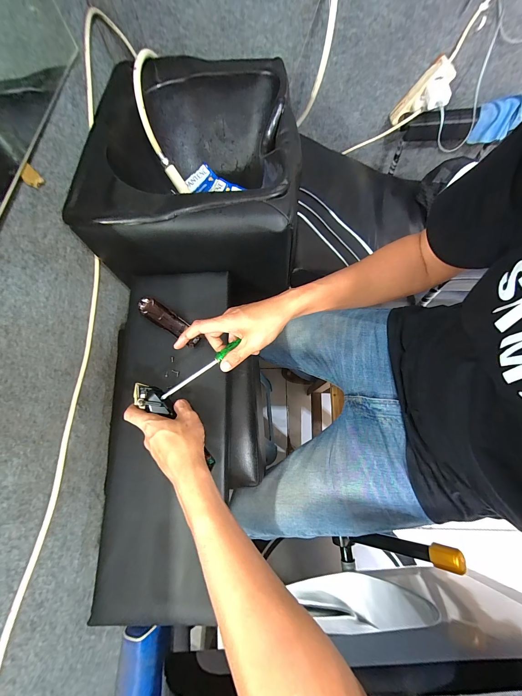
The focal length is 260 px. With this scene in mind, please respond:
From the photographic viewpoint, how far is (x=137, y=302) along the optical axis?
1.729 ft

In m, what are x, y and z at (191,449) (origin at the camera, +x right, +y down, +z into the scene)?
(-0.084, 0.122, 0.314)

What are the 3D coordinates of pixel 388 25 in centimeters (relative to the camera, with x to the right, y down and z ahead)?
(30.3, -76.6, 61.9)

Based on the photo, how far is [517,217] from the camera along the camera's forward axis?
0.785 ft

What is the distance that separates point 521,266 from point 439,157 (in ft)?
3.10

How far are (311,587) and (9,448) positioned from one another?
22.52 inches

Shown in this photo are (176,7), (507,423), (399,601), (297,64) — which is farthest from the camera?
(297,64)

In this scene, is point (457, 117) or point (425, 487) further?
point (457, 117)

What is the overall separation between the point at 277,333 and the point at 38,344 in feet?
1.25

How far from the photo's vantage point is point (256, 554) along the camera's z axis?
26.1 cm

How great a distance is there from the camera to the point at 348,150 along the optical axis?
839mm

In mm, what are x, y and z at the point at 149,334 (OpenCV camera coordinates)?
(-220, -26, 513)

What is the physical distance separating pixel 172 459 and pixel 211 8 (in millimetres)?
960

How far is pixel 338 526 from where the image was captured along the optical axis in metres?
0.46

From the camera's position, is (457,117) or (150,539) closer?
(150,539)

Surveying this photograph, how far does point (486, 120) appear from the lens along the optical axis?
28.22 inches

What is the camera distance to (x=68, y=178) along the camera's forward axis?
1.594 feet

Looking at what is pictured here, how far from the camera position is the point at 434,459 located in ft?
1.35

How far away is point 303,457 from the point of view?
1.747 ft

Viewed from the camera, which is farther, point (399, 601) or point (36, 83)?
point (36, 83)

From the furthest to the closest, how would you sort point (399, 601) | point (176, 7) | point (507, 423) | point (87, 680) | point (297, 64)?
point (297, 64) > point (176, 7) > point (87, 680) > point (399, 601) > point (507, 423)

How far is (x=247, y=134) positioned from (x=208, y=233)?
0.41 meters

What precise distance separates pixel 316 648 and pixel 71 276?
0.62 metres
